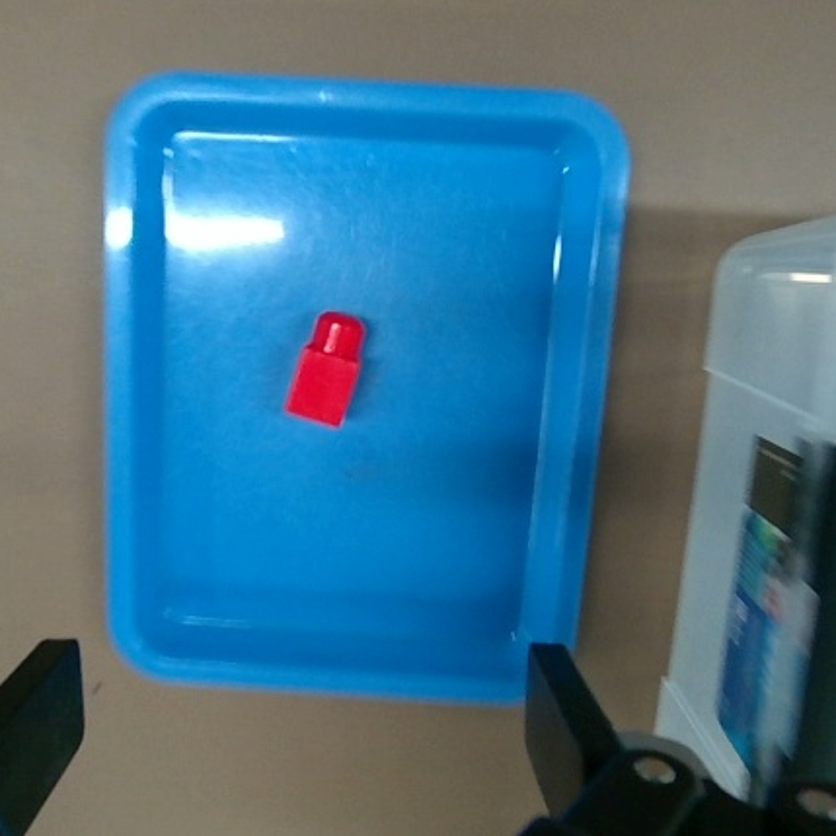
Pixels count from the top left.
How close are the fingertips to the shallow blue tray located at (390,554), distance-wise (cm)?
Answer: About 28.0 centimeters.
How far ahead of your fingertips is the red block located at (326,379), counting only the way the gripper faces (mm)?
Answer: About 234 millimeters.
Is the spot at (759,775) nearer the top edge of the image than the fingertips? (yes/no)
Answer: No.
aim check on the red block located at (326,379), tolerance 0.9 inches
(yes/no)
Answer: No.
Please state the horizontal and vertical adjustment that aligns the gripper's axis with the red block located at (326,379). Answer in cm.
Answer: 0.3 centimeters left, 5.4 centimeters up.
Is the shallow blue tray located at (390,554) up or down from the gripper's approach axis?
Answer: Down.
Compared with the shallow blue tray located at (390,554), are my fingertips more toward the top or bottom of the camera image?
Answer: Bottom.
